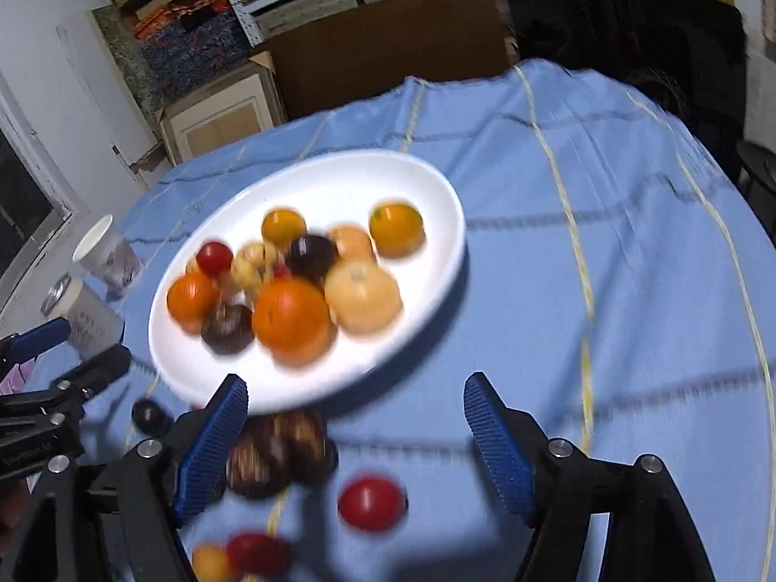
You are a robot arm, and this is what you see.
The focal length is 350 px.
the dark cherry @ <312, 255> width: 27 millimeters
more distant of the white oval plate / the tomato @ <372, 503>: the white oval plate
closest to lens, the paper cup @ <102, 250> or the dark cherry @ <312, 255>: the dark cherry
